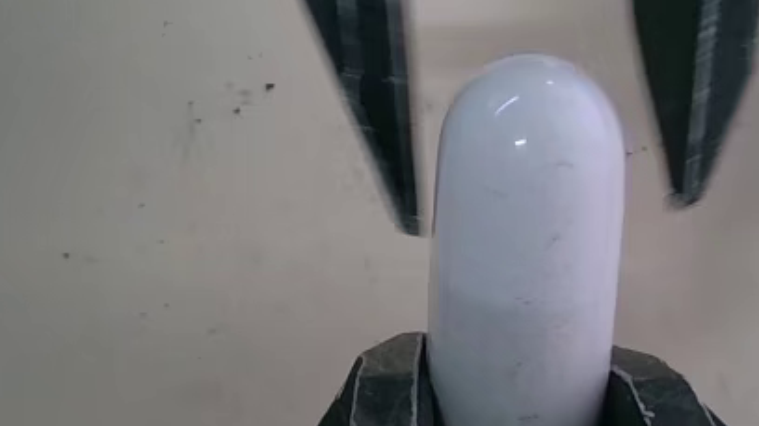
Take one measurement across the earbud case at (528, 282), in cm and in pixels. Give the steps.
Actual span ≈ 2.0 cm
Edge pixels: (430, 276), (615, 288)
Span in the image = √((615 - 430)² + (288 - 276)²) = 185 px
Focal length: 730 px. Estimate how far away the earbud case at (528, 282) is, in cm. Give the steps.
Distance from the camera = focal length × actual span / span in the image = 730 × 2.0 / 185 = 7.9 cm
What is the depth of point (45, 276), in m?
0.156
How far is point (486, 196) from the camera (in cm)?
7.3
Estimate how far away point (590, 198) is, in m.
0.073
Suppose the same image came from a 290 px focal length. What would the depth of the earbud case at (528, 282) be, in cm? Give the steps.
Distance from the camera = focal length × actual span / span in the image = 290 × 2.0 / 185 = 3.1 cm
